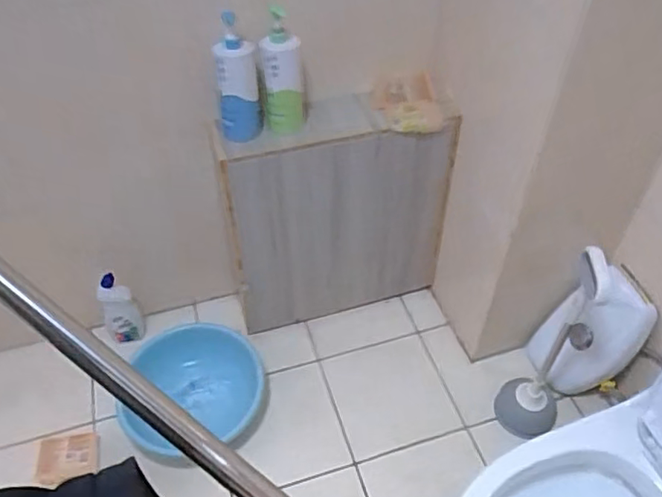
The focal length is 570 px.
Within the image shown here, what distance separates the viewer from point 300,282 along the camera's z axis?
1.615 m

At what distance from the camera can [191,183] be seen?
4.378 ft

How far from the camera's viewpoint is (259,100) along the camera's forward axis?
3.858 feet

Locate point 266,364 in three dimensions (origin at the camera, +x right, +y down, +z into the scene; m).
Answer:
(-0.179, 0.322, 1.601)

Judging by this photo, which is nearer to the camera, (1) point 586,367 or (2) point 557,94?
(2) point 557,94

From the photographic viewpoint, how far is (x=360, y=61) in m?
1.251

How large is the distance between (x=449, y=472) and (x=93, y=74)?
3.967 feet

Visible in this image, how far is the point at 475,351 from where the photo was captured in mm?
1577

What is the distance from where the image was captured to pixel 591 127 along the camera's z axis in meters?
1.261

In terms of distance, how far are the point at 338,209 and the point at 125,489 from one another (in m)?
1.082

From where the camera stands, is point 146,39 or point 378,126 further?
point 378,126

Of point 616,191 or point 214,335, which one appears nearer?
point 616,191

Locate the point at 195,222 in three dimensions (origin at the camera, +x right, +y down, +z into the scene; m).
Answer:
(-0.330, -0.065, 1.386)

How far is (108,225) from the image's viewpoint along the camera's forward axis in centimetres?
143.0

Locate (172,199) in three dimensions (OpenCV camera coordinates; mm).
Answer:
(-382, -118, 1369)

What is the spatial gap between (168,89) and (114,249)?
1.571ft

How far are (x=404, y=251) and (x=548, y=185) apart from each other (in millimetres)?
406

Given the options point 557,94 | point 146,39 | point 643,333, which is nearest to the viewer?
point 146,39

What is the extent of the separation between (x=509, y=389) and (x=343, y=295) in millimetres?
504

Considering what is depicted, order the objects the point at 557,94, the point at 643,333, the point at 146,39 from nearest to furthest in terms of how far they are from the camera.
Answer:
the point at 146,39 < the point at 557,94 < the point at 643,333

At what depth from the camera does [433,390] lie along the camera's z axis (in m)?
1.542

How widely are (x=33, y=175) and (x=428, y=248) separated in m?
1.010

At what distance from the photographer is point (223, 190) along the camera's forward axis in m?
1.293
